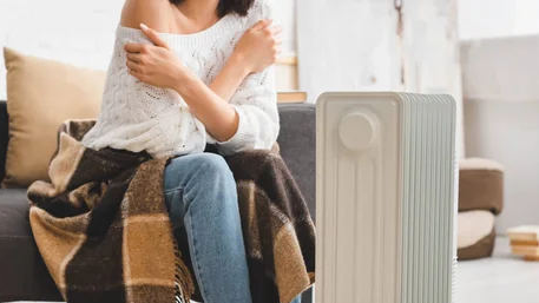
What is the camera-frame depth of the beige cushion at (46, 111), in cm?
239.5
